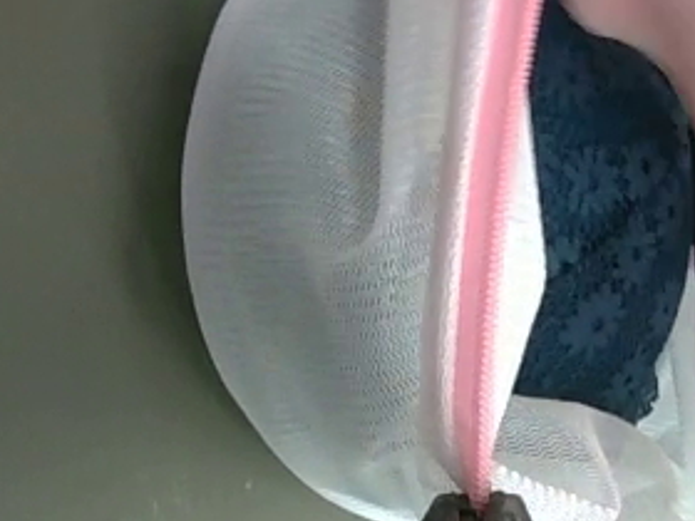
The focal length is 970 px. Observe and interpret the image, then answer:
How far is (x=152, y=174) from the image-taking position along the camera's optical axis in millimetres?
209

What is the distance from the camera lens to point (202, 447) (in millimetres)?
217

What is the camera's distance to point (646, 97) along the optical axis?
8.53 inches

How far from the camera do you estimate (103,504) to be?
0.664ft

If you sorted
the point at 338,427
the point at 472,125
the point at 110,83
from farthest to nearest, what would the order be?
1. the point at 110,83
2. the point at 338,427
3. the point at 472,125

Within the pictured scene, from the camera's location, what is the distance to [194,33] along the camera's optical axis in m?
0.214

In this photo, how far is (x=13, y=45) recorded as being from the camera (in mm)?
191

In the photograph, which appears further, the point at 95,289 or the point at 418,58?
the point at 95,289

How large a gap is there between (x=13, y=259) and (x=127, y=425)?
4.1 centimetres

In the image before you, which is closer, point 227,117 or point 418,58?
point 418,58

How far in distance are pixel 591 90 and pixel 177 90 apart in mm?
87

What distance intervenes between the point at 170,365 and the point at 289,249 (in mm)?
50

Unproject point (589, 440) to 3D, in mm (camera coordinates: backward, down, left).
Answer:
(-174, 33, -45)

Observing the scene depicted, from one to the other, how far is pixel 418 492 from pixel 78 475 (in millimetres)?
72

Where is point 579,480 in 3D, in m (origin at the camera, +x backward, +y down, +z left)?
(-0.166, 0.039, -0.041)

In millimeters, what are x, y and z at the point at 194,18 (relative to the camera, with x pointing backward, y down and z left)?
(-214, -49, 31)

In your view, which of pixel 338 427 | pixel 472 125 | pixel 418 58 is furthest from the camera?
pixel 338 427

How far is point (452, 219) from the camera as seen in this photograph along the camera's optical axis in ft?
0.457

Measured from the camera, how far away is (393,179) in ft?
0.532

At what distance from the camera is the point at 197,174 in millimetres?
194

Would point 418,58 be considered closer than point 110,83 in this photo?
Yes

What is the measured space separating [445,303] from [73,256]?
90mm

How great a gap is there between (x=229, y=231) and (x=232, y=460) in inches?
2.39
